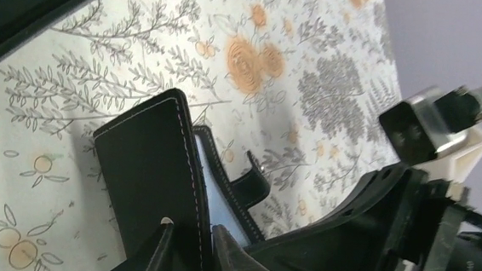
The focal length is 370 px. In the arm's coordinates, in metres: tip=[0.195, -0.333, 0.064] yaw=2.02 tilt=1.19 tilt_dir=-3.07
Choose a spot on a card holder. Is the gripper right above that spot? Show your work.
Card holder: pixel (152, 151)
Going straight down, the gripper lands at: (115, 234)
Gap right in the image ≈ -0.017 m (measured parallel to the ground, though from here the point appears right of the landing spot)
Gap up in the image ≈ 0.032 m
Image right, in the arm's axes = (cos(yaw), sin(yaw)) = (cos(2.02), sin(2.02)) = (-0.434, 0.901)
Image up, in the arm's axes = (-sin(yaw), cos(yaw)) = (-0.901, -0.434)
Move = gap right × image right + gap up × image up = -0.017 × (-0.434, 0.901) + 0.032 × (-0.901, -0.434) = (-0.021, -0.029) m
Target = tip + move = (0.195, -0.333) + (-0.021, -0.029) = (0.174, -0.362) m
Distance to move = √((-0.021)² + (-0.029)²) = 0.036 m
Lined up (within 0.02 m)? 0.036 ≥ 0.02, so no
